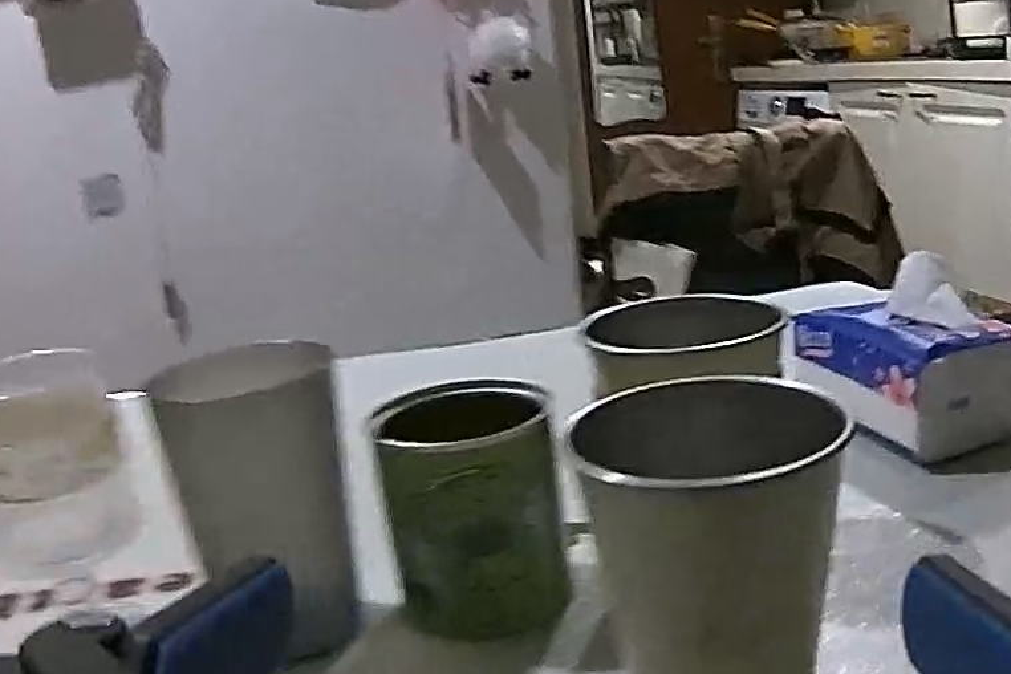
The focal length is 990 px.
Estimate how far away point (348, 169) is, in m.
1.294
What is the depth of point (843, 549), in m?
0.399
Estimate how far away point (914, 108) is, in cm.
234.6
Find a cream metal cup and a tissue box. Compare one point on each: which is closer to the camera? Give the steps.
Cream metal cup: at (713, 568), depth ≈ 24.8 cm
Tissue box: at (918, 369), depth ≈ 45.5 cm
Compare the depths: 24.8 < 45.5
Closer to the camera: cream metal cup
